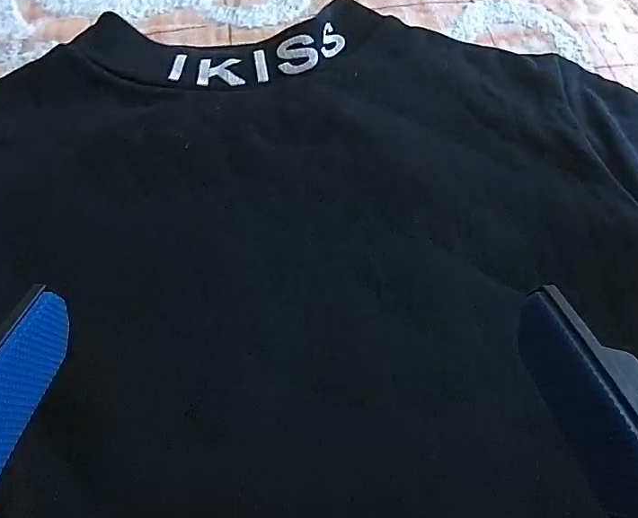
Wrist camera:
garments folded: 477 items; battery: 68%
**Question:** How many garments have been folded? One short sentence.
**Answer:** 477 items have been folded.

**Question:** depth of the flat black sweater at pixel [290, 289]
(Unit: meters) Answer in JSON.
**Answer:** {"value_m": 0.210}

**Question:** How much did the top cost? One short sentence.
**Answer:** I can't tell the price from the photo.

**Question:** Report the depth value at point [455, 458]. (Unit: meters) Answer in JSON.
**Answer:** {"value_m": 0.188}

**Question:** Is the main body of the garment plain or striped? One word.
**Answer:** Plain

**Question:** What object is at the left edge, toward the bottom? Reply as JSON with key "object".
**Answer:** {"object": "blue gripper finger"}

